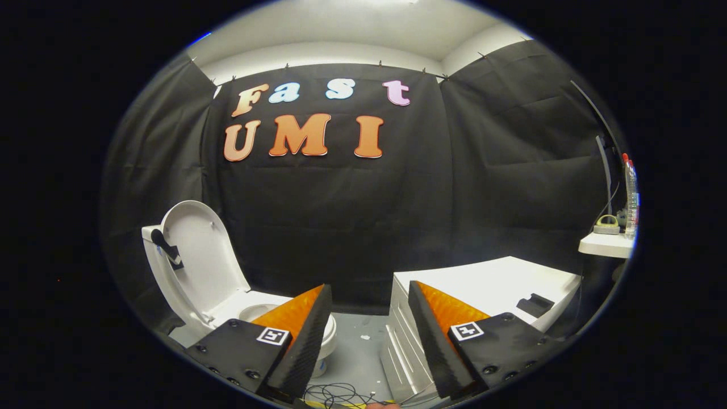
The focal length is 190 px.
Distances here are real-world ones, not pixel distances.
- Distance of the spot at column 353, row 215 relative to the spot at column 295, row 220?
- Somewhere around 36.8 centimeters.
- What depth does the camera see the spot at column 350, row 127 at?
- 108.0 centimeters.
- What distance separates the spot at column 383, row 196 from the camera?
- 112.2 centimeters, roughly.
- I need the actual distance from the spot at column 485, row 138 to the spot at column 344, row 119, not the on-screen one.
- Roughly 93.4 centimeters.
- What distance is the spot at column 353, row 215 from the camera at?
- 111.9 centimeters or so.
